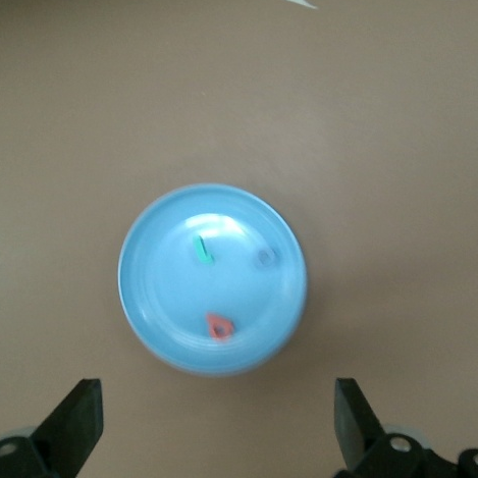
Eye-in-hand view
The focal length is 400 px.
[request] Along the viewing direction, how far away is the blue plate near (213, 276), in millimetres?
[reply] 427 mm, roughly.
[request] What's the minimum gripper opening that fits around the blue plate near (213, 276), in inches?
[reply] 7.8 in
